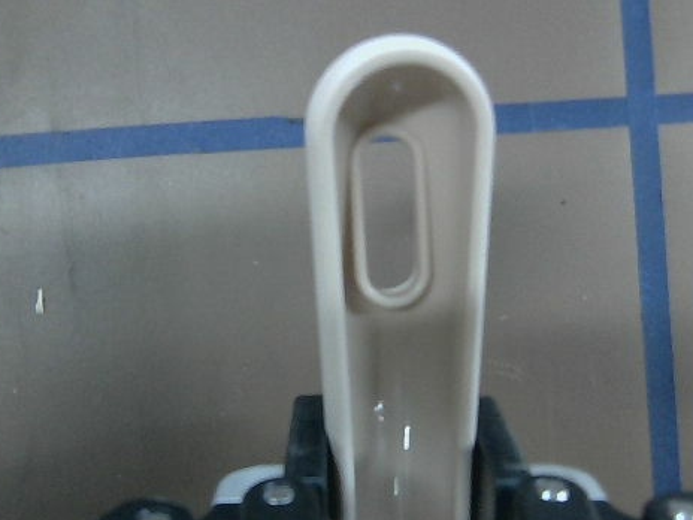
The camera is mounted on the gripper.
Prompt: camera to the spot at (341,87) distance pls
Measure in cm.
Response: 11.9 cm

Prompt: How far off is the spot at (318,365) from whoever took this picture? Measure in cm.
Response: 22.7 cm

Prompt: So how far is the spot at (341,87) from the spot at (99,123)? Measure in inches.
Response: 5.1 in

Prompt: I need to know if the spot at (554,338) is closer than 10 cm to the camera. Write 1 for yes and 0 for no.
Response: 0

